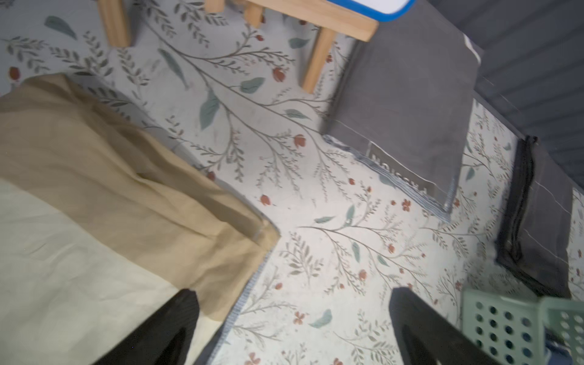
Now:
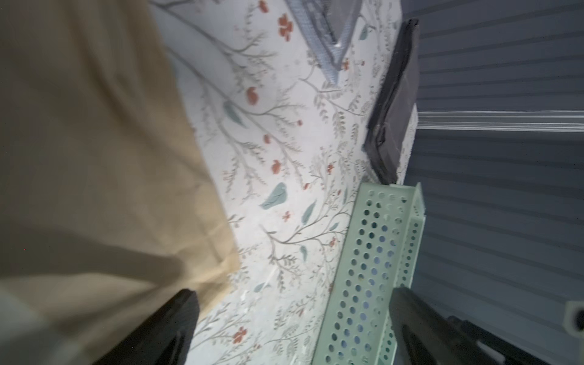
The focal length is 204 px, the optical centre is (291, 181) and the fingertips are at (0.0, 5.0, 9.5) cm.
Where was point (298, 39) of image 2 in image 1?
[415, 206]
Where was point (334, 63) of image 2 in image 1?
[444, 211]
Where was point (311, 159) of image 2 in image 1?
[437, 279]
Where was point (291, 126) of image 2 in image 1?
[417, 259]
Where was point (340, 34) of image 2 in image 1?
[448, 187]
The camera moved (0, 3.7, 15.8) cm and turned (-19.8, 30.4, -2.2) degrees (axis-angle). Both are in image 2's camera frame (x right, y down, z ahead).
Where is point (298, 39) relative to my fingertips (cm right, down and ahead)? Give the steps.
Match in image 1: (415, 206)
Lens distortion: small, but non-square pixels can throw off triangulation
Estimated depth: about 16.9 cm
Right of the camera: about 0.6 cm
Down from the camera: about -11.0 cm
From the fingertips = (right, down, depth) - fingertips = (0.6, -11.0, 16.9) - (0.0, 5.0, 9.5) = (0.6, -16.0, 7.4) cm
Between the fingers? no
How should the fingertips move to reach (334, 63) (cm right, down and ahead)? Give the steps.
Match in image 1: (444, 211)
Lens distortion: small, but non-square pixels can throw off triangulation
Estimated depth: about 20.1 cm
Right of the camera: about 4.2 cm
Down from the camera: about -10.9 cm
From the fingertips = (right, down, depth) - fingertips = (4.2, -10.9, 20.1) - (0.0, 5.0, 9.5) = (4.2, -15.9, 10.6) cm
Between the fingers? no
